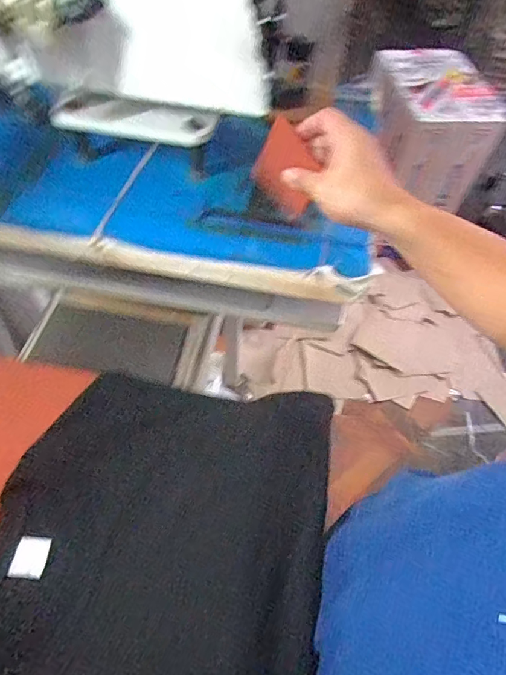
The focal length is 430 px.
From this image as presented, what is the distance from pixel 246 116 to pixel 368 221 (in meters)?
0.20

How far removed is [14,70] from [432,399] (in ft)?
5.01

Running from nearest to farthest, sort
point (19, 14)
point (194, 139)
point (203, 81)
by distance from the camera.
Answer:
1. point (19, 14)
2. point (203, 81)
3. point (194, 139)

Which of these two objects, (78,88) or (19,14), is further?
(78,88)

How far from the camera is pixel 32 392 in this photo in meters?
0.53

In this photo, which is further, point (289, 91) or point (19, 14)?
point (289, 91)

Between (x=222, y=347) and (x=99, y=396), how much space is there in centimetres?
85.4

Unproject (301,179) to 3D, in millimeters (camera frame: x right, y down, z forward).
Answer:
(48, -155, 425)

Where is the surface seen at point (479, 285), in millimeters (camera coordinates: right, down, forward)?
(200, -46, 381)

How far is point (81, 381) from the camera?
52.8 cm

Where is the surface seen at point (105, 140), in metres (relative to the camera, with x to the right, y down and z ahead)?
(-0.178, -0.238, 0.521)

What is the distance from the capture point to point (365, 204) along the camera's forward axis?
1.258ft

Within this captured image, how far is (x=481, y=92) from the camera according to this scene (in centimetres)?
153.5

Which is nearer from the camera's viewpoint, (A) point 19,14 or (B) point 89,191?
(A) point 19,14

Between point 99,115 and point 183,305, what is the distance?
264 millimetres

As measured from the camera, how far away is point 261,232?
0.50m

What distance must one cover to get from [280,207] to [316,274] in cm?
9.9

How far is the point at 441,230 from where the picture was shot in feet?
1.24

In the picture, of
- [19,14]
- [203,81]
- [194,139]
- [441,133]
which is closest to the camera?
[19,14]

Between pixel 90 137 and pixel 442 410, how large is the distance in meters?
1.45

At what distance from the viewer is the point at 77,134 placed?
51.5cm

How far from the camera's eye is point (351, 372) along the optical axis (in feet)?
5.26

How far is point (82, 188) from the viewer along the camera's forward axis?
546 mm
